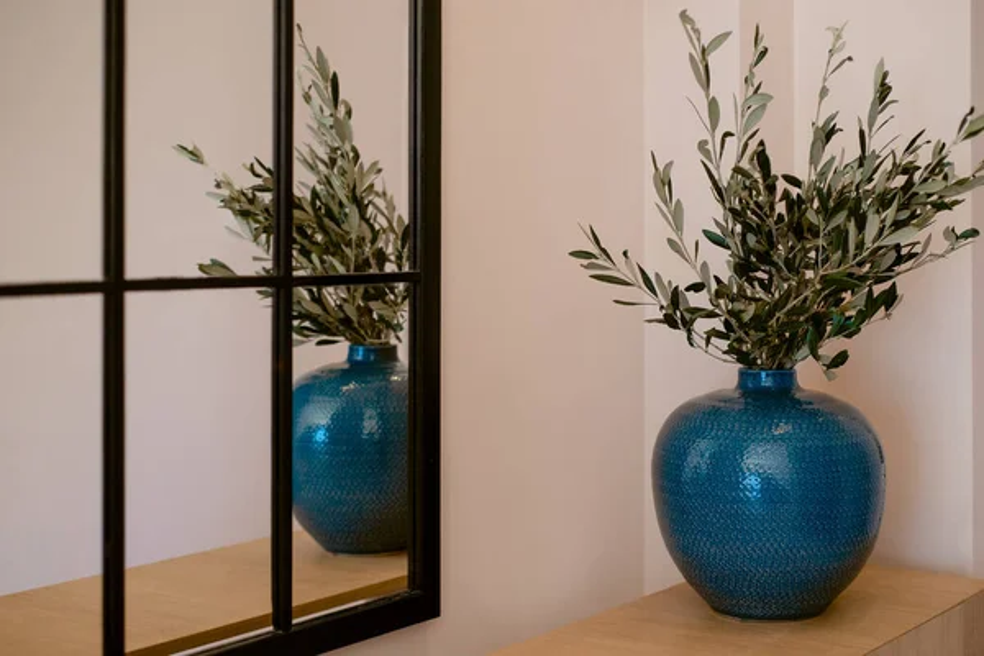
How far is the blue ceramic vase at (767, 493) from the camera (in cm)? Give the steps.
Endpoints: (767, 370), (767, 619)
Actual size ≈ 28.9 cm
Apparent size = 619 - 370 = 249 px
Focal length ≈ 2130 px
Depth = focal length × actual size / apparent size = 2130 × 28.9 / 249 = 247.2 cm
